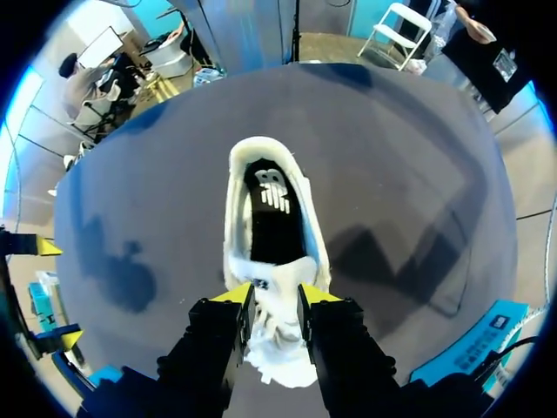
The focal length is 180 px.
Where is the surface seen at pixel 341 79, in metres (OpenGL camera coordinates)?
(0.123, 0.256, -0.268)

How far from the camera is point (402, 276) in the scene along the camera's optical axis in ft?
0.693

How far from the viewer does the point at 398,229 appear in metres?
0.222

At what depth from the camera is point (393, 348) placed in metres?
0.191

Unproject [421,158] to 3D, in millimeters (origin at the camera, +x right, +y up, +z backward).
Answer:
(250, 95, -235)

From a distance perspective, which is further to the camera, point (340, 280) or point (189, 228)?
point (189, 228)

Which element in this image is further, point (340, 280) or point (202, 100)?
point (202, 100)

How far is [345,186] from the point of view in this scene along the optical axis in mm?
237

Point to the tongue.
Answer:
(283, 277)

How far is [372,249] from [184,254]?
0.264 m

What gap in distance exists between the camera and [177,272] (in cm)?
23.5

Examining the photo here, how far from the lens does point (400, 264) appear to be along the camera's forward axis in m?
0.215

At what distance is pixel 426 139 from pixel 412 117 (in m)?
0.053

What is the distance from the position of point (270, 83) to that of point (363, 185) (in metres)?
0.242

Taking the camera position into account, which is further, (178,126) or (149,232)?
(178,126)

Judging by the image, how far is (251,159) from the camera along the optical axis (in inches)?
5.74

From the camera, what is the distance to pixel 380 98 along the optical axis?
0.258m

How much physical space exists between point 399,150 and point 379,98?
11.4cm
